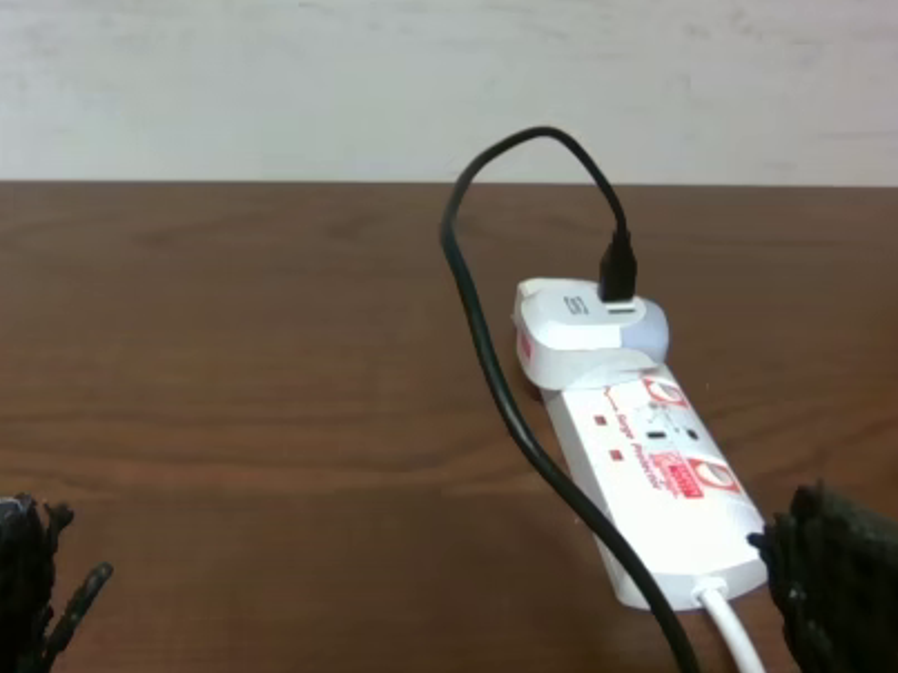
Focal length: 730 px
In the left-right direction, the white adapter located at (651,471) is displaced from the claw by 4in to the right.
Measured from the camera, the white adapter located at (651,471) is 12in away.
